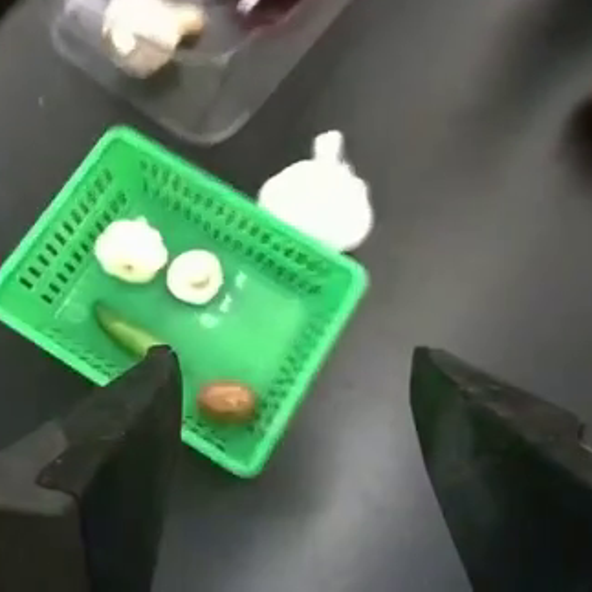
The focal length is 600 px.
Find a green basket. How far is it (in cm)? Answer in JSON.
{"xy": [178, 299], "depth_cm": 33.8}
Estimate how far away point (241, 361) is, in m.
0.329
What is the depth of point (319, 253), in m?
0.297
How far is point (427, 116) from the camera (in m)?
0.382
